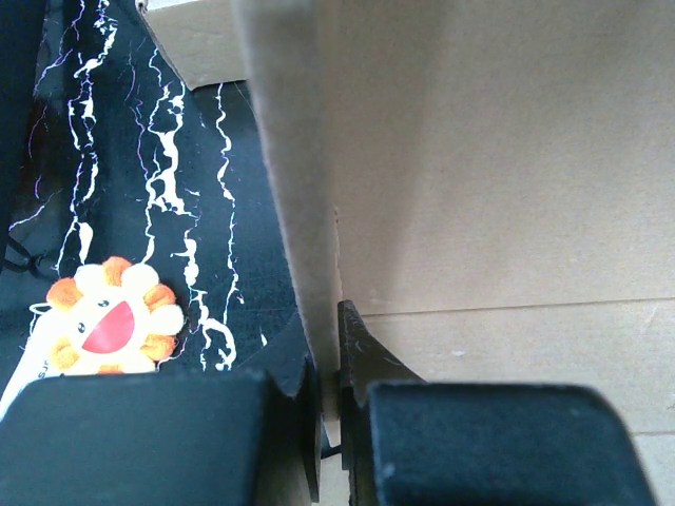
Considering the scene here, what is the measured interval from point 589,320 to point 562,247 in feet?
0.157

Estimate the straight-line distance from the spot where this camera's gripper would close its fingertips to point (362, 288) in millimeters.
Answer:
47

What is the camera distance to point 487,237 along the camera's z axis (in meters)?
0.177

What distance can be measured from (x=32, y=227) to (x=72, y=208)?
1.08 inches

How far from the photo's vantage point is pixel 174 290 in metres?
0.234

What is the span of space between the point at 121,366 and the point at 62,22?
0.278 metres

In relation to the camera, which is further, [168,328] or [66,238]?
[66,238]

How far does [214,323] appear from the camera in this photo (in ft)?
0.738

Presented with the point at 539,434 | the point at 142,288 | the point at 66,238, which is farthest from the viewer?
the point at 66,238

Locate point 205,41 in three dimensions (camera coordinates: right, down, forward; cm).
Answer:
(-8.0, -12.9, 24.4)

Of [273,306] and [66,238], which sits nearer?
[273,306]

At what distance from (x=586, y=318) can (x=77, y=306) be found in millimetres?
256

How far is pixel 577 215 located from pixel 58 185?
11.77 inches

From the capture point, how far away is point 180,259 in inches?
9.42

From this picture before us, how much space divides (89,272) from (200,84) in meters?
0.143

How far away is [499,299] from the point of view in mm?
199

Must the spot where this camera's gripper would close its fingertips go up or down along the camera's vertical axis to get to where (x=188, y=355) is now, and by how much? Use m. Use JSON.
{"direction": "down", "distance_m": 0.034}

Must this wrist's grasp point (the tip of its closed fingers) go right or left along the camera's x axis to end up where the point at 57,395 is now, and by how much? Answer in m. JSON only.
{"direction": "left", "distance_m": 0.021}

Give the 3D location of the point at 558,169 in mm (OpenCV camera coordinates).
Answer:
(83, -33, 155)

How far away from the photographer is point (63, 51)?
11.97 inches

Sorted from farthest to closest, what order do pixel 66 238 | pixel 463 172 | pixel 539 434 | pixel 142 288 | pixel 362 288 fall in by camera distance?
pixel 66 238, pixel 142 288, pixel 362 288, pixel 463 172, pixel 539 434

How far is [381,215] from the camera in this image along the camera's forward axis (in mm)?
171

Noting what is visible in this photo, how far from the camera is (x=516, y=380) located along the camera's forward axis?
7.75 inches

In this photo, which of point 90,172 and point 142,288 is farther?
point 90,172

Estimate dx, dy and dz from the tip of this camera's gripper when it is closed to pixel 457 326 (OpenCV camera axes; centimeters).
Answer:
(6.0, 1.5, 5.4)

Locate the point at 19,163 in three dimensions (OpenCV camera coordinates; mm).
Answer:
(-198, -58, 252)

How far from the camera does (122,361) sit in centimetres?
21.0
